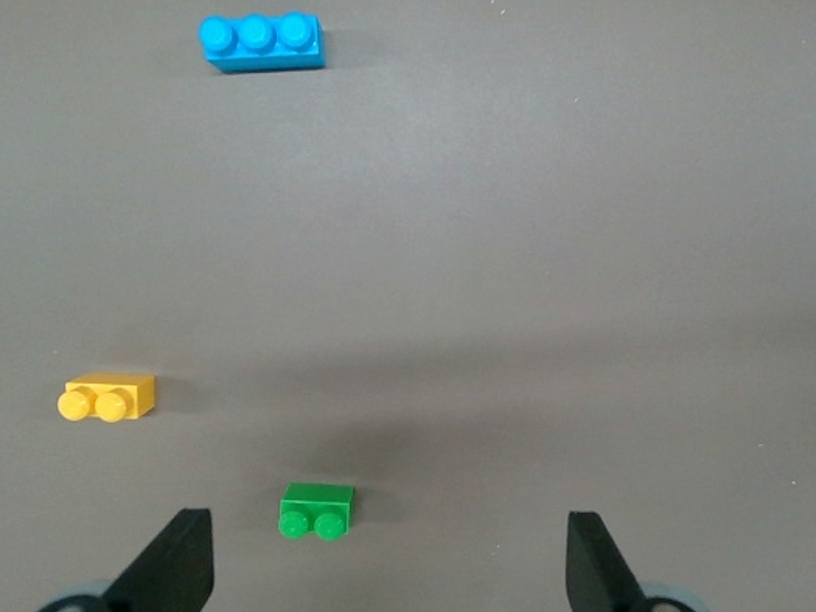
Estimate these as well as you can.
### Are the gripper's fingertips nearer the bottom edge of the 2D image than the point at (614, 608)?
no

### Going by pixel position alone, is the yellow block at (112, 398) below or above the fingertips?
above

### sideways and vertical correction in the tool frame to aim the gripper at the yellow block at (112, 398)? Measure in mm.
264 mm to the left; 56 mm down

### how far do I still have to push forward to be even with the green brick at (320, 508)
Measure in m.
about 0.365 m

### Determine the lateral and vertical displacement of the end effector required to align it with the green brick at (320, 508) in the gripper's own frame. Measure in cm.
8.9 cm to the left; 16.1 cm down

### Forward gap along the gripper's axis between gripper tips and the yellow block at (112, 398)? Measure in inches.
about 13.7 in

